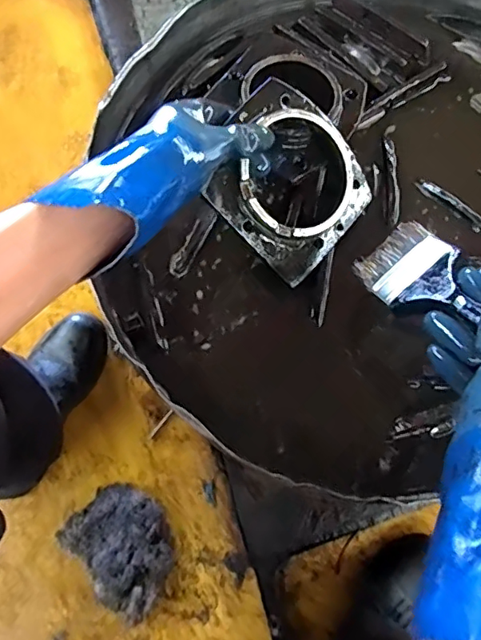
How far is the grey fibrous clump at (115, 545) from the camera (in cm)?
75.5
